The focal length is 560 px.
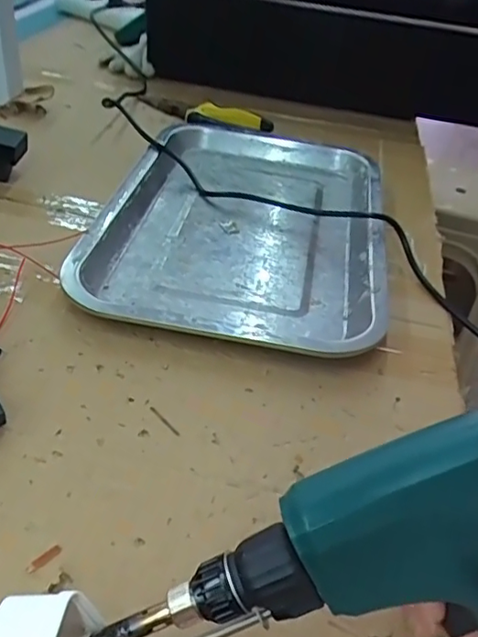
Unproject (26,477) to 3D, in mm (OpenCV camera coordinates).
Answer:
(-101, 75, 267)

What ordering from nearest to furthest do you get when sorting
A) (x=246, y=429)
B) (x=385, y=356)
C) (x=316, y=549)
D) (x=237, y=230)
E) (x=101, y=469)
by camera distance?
1. (x=316, y=549)
2. (x=101, y=469)
3. (x=246, y=429)
4. (x=385, y=356)
5. (x=237, y=230)

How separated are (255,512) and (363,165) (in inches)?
15.03

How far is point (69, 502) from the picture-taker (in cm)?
26.1

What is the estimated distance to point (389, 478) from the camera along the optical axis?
0.561ft

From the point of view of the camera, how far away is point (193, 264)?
16.07 inches

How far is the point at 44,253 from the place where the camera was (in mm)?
392

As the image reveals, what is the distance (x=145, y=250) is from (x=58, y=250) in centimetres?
6.2

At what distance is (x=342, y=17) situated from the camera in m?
0.642

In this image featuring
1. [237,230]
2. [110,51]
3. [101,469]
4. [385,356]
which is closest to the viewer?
[101,469]

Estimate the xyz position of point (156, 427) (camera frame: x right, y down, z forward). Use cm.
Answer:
(-4.4, 5.7, 29.7)

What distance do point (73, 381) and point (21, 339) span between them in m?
0.050

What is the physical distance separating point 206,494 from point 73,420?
0.266 ft

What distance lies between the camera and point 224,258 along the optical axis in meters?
0.418

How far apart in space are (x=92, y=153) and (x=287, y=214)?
0.675 feet

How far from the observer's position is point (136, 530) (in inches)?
9.98

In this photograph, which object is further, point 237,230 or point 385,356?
point 237,230

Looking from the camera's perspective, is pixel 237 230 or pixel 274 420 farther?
pixel 237 230

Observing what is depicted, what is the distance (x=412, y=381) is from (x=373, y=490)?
18.5 centimetres

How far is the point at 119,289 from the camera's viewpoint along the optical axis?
0.383 meters

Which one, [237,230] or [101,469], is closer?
[101,469]

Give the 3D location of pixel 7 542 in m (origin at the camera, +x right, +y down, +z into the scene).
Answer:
(-0.100, 0.096, 0.243)

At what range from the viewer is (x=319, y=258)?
0.436 m
